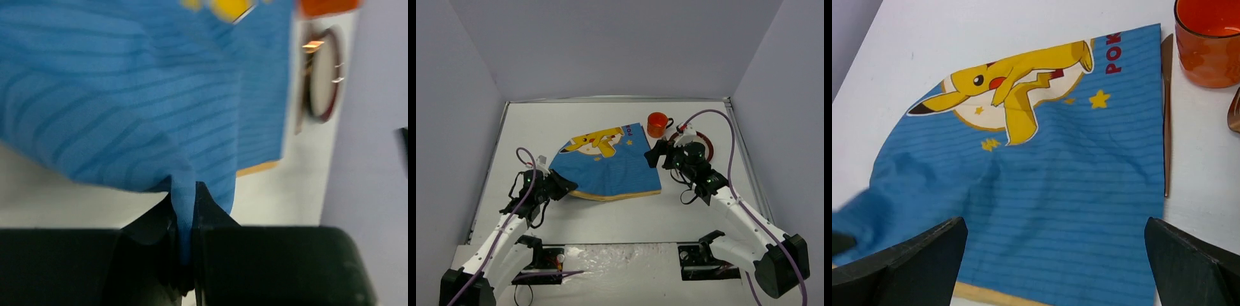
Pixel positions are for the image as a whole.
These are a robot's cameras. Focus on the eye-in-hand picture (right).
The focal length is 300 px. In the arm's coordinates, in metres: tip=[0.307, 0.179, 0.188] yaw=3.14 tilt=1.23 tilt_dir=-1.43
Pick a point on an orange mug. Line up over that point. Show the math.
Orange mug: pixel (1223, 38)
Going straight down, the gripper lands at: (1122, 258)
Gap right in the image ~ 0.117 m
Gap up in the image ~ 0.176 m
Image right, in the arm's axes = (cos(yaw), sin(yaw)) = (cos(3.14), sin(3.14)) = (-1.000, 0.002)
Image up, in the arm's axes = (-sin(yaw), cos(yaw)) = (-0.002, -1.000)
Move = gap right * image right + gap up * image up = 0.117 * (-1.000, 0.002) + 0.176 * (-0.002, -1.000) = (-0.117, -0.176) m
New position = tip + move = (0.307, 0.179) + (-0.117, -0.176) = (0.190, 0.003) m
Length of the move = sqrt((-0.117)**2 + (-0.176)**2) = 0.211 m
Lined up before the move (within 0.02 m)? 0.211 >= 0.02, so no
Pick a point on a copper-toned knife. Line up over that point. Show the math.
Copper-toned knife: pixel (1167, 114)
Going straight down, the gripper lands at: (1122, 258)
Gap right in the image ~ 0.063 m
Gap up in the image ~ 0.157 m
Image right, in the arm's axes = (cos(yaw), sin(yaw)) = (cos(3.14), sin(3.14)) = (-1.000, 0.002)
Image up, in the arm's axes = (-sin(yaw), cos(yaw)) = (-0.002, -1.000)
Move = gap right * image right + gap up * image up = 0.063 * (-1.000, 0.002) + 0.157 * (-0.002, -1.000) = (-0.063, -0.157) m
New position = tip + move = (0.307, 0.179) + (-0.063, -0.157) = (0.244, 0.022) m
Length of the move = sqrt((-0.063)**2 + (-0.157)**2) = 0.169 m
Lined up before the move (within 0.02 m)? 0.169 >= 0.02, so no
